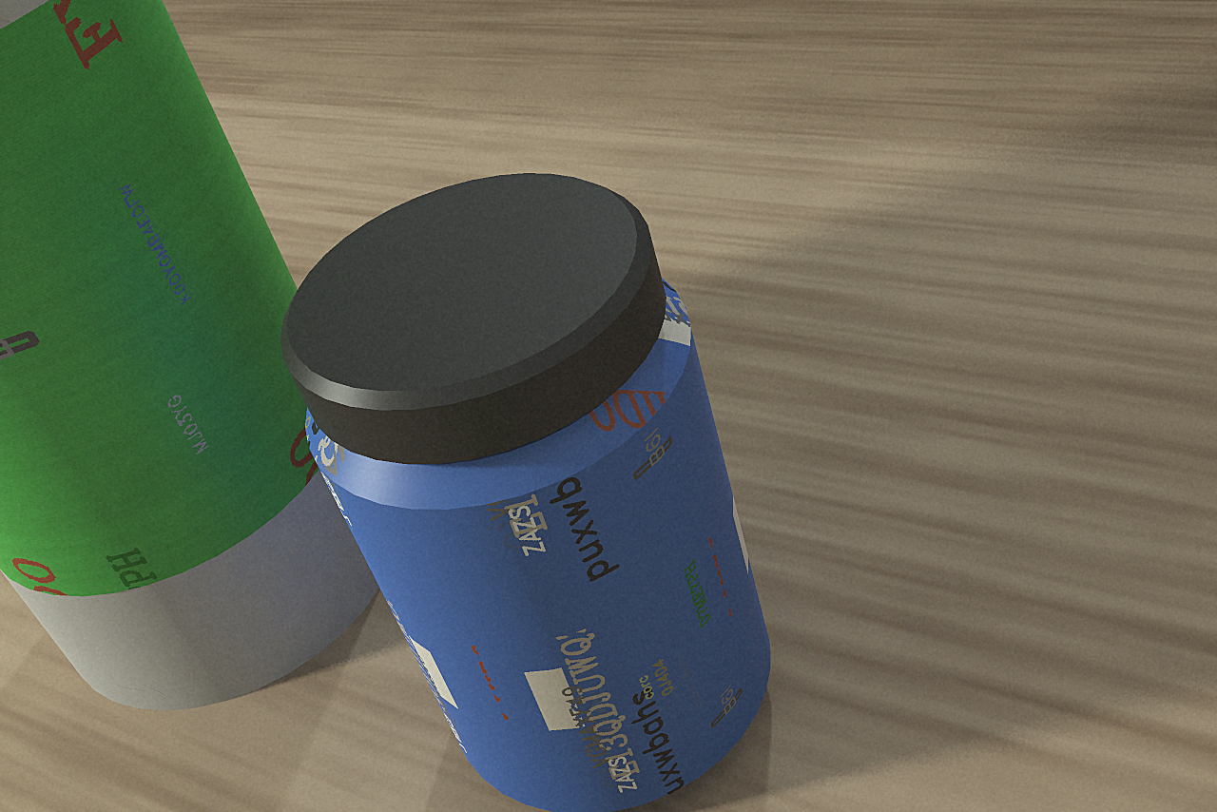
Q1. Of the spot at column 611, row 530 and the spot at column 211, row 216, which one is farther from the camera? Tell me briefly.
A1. The spot at column 211, row 216, by depth.

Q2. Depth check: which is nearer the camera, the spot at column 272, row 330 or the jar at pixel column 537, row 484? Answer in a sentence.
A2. The jar at pixel column 537, row 484 is in front.

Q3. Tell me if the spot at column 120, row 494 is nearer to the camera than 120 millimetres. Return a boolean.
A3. false

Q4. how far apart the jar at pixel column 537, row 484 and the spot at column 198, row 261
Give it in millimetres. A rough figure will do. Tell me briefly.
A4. Estimated: 99 millimetres.

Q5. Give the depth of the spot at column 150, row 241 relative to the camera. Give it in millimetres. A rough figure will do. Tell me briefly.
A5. Roughly 254 millimetres.

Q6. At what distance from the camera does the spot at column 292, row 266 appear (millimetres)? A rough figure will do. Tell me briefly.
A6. Maybe 457 millimetres.

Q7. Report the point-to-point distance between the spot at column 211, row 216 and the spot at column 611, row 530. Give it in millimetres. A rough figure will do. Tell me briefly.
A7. Around 110 millimetres, point to point.

